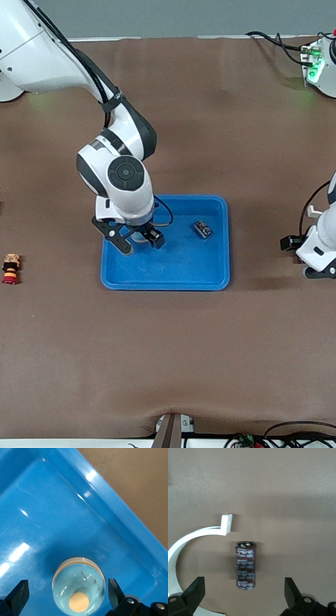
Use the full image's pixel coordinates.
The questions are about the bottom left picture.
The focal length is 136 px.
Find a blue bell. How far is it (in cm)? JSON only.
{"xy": [78, 586], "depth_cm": 13.7}
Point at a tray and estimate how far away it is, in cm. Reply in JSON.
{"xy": [35, 518], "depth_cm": 16.5}
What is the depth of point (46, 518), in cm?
16.5
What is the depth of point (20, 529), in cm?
16.6
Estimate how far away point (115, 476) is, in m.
0.163
